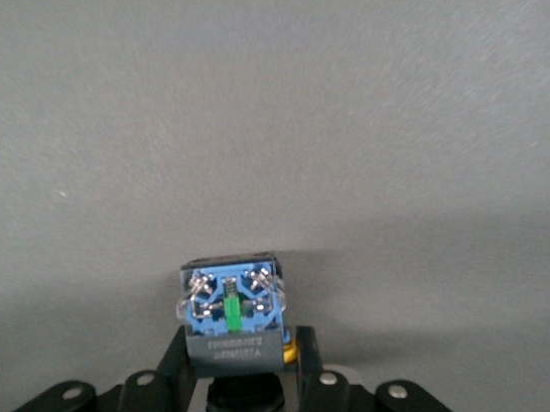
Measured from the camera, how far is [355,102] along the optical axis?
6.69 inches

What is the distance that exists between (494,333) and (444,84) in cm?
11.2

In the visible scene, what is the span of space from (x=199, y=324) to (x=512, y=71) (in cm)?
16.5

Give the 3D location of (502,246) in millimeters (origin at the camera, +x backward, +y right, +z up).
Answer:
(-171, 99, -18)

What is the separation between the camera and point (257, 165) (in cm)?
17.2

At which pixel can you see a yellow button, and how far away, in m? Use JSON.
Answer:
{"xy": [290, 353], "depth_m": 0.150}

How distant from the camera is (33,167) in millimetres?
174

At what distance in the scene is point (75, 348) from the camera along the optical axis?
0.581 ft

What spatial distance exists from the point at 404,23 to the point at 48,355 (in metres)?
0.219

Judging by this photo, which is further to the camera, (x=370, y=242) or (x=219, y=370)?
(x=370, y=242)

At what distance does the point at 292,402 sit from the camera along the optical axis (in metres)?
0.175

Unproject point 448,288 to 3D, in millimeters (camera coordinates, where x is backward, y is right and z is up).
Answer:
(-172, 76, -36)

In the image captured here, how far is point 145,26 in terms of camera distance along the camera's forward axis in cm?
17.0

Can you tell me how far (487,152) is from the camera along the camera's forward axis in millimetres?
170

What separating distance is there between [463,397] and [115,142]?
0.636ft

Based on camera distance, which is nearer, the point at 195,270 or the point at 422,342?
the point at 195,270

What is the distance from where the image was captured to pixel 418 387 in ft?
0.359

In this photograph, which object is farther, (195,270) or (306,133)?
(306,133)
